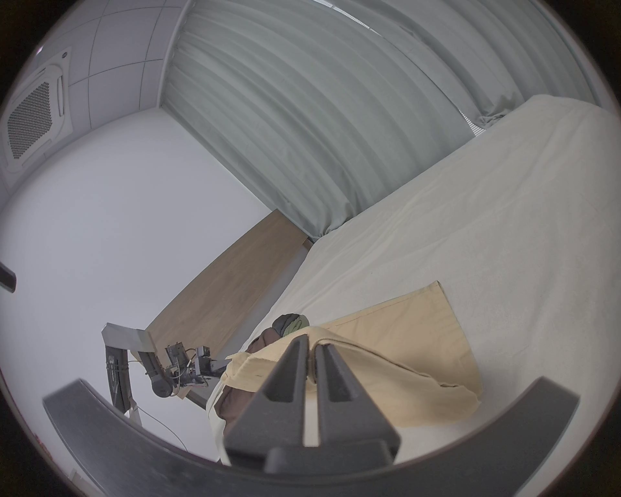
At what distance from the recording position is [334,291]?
2.024ft

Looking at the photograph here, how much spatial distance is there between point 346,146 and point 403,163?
364 millimetres

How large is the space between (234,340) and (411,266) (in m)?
0.99

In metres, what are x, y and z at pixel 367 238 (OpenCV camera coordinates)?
(0.267, -0.049, 0.751)

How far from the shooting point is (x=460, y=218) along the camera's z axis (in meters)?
0.35

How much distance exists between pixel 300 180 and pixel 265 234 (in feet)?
1.67

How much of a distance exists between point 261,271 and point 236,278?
18.8cm

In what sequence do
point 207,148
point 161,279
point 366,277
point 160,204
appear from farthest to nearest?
point 207,148, point 160,204, point 161,279, point 366,277

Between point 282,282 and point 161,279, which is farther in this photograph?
point 282,282

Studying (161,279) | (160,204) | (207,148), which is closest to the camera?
(161,279)

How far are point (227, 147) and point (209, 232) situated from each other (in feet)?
2.62

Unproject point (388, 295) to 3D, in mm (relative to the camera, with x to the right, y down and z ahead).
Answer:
(198, 117, 392)

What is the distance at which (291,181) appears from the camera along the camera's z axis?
4.226 ft

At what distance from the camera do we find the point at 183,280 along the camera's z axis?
0.89 metres

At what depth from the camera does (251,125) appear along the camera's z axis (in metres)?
1.07

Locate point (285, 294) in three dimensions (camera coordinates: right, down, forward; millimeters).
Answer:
(-153, 282, 1020)

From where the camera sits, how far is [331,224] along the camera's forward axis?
1.37m

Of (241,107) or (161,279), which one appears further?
(241,107)

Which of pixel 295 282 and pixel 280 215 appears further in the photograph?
pixel 280 215

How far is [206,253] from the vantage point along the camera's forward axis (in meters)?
1.04

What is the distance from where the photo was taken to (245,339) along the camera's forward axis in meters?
0.91

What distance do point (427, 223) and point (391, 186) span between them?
0.64m

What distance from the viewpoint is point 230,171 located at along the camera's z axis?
1.39m
